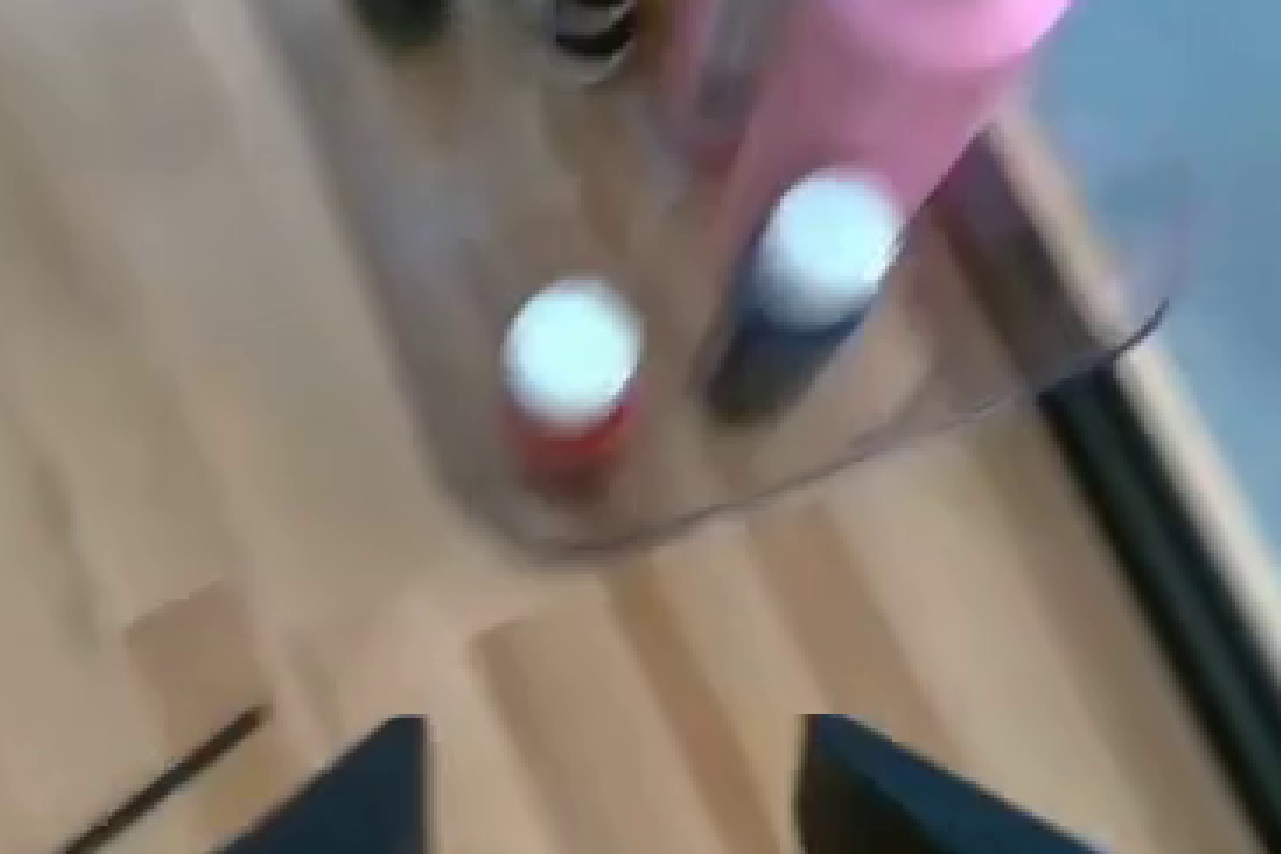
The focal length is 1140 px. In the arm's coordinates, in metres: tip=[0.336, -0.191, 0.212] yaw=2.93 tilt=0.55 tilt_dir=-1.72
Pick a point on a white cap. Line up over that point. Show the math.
White cap: pixel (575, 334)
Spot straight below the gripper: (587, 768)
Error right in the image: about -0.005 m
Error up in the image: about 0.088 m
Image right, in the arm's axes = (cos(yaw), sin(yaw)) = (cos(2.93), sin(2.93)) = (-0.978, 0.210)
Image up, in the arm's axes = (-sin(yaw), cos(yaw)) = (-0.210, -0.978)
Move = error right * image right + error up * image up = -0.005 * (-0.978, 0.210) + 0.088 * (-0.210, -0.978) = (-0.014, -0.087) m
Target = tip + move = (0.336, -0.191) + (-0.014, -0.087) = (0.322, -0.278) m
Distance to move = sqrt((-0.014)^2 + (-0.087)^2) = 0.088 m
Lined up before moving (within 0.02 m)? 0.088 >= 0.02, so no
